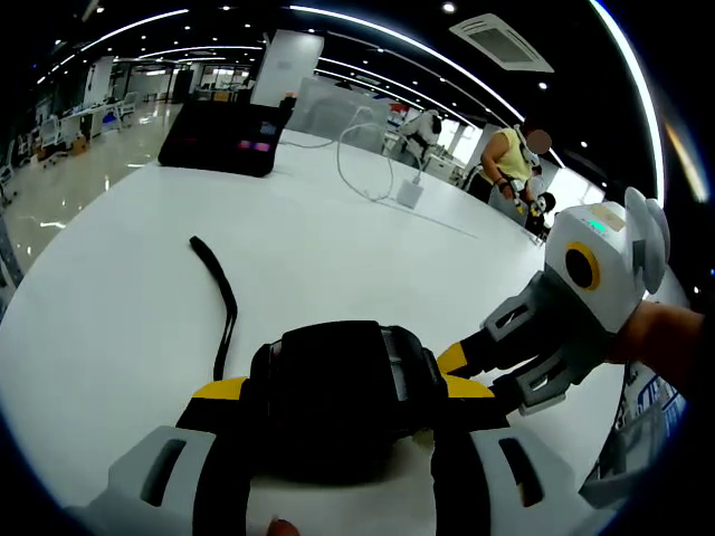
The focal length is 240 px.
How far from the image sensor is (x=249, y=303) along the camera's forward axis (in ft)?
0.60

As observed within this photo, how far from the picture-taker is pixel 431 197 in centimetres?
69.7

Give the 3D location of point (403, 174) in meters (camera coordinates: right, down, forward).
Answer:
(0.195, -0.362, 0.810)

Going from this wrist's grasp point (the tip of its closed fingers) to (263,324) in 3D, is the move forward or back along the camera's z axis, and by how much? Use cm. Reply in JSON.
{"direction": "forward", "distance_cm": 5.7}

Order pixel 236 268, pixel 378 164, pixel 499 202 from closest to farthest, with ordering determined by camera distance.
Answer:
pixel 236 268, pixel 378 164, pixel 499 202

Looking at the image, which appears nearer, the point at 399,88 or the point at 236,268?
the point at 236,268

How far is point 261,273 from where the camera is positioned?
214 millimetres

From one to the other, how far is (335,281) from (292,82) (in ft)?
17.90

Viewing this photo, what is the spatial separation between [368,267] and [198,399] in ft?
0.76

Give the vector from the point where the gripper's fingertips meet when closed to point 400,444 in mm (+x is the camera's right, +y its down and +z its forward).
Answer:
(31, 62, 15)

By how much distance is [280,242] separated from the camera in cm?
25.7

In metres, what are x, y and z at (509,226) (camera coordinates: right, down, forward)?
(0.831, -0.242, 1.020)

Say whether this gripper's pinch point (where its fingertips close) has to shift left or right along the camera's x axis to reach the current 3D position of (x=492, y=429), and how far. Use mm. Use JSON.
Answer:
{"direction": "right", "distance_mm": 45}

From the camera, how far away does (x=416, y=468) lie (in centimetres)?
11.8

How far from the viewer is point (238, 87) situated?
359.1cm

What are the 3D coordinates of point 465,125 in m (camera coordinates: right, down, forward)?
(3.092, -3.978, 4.959)

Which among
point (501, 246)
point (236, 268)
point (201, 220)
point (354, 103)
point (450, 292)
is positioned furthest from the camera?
point (354, 103)

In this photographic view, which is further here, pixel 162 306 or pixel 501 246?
pixel 501 246

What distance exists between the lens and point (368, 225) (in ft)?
1.20

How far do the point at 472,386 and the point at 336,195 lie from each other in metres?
0.39

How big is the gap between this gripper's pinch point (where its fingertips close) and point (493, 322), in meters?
0.11

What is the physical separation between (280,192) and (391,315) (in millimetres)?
263

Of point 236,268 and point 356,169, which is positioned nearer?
point 236,268

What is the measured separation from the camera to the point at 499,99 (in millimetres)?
3191

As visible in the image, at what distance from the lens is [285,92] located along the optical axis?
12.396ft

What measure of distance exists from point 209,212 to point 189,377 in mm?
212

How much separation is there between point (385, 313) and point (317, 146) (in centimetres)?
69.0
